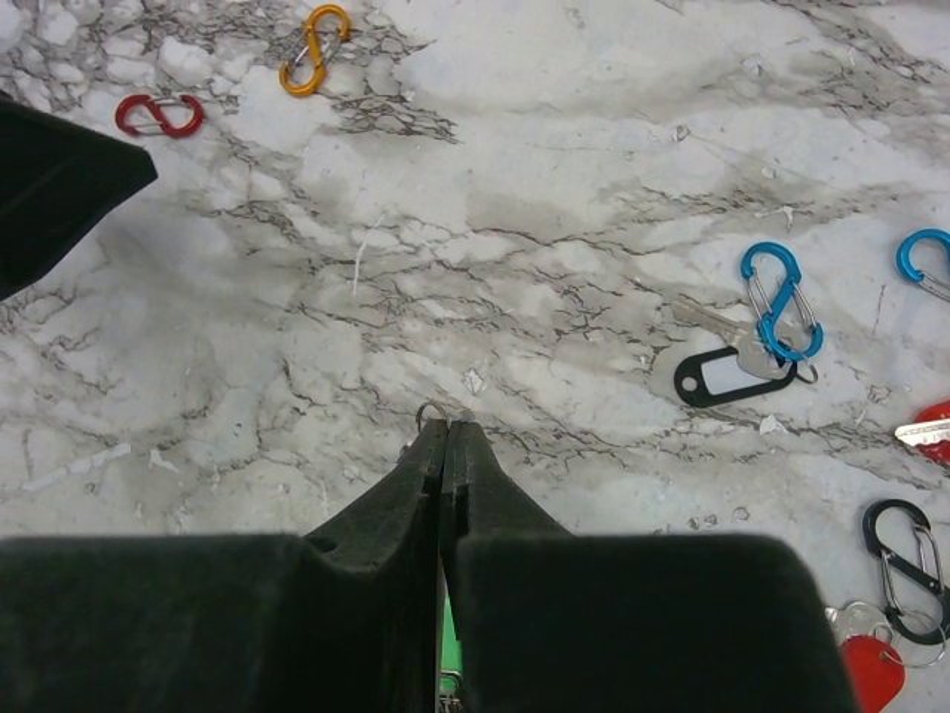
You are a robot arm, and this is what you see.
### If pixels are streamed from the bottom row upward, does the red clip at (140,100) arrive after the blue clip at (769,311)?
yes

### Suppose the blue clip at (769,311) slid a tiny bit right within the picture. Would its on-screen distance from the red clip at (140,100) grow?
yes

### Once the picture is rotated 180 degrees, which would have the larger top-origin y pixel value, the red clip at (140,100) or the blue clip at (769,311)?
the red clip

### When the red clip at (140,100) is pulled away from the blue clip at (769,311), which side of the red clip at (140,100) goes first, right or left?
left

